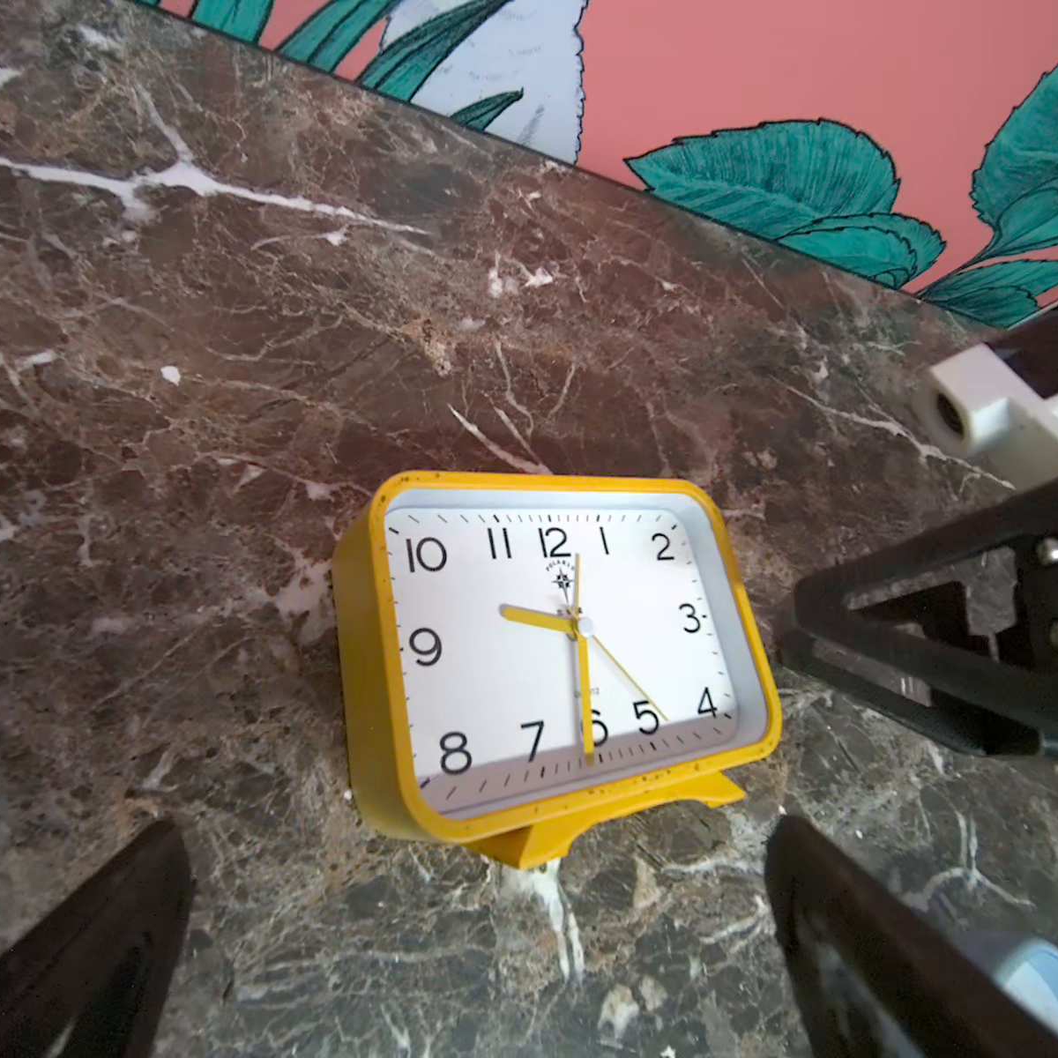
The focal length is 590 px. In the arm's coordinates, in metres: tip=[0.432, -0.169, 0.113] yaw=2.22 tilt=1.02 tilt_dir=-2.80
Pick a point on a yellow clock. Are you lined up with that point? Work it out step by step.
Yellow clock: at (555, 670)
Where the gripper would land if lowered straight down: (327, 845)
Gap right in the picture ≈ 0.061 m
Gap up in the picture ≈ 0.047 m
Picture right, in the arm's axes = (cos(yaw), sin(yaw)) = (cos(2.22), sin(2.22)) = (-0.605, 0.797)
Picture up, in the arm's axes = (-sin(yaw), cos(yaw)) = (-0.797, -0.605)
Move = gap right × picture right + gap up × picture up = 0.061 × (-0.605, 0.797) + 0.047 × (-0.797, -0.605) = (-0.074, 0.020) m
New position = tip + move = (0.432, -0.169) + (-0.074, 0.020) = (0.358, -0.149) m
Length of the move = √((-0.074)² + 0.020²) = 0.077 m
Lined up (within 0.02 m)? 0.077 ≥ 0.02, so no
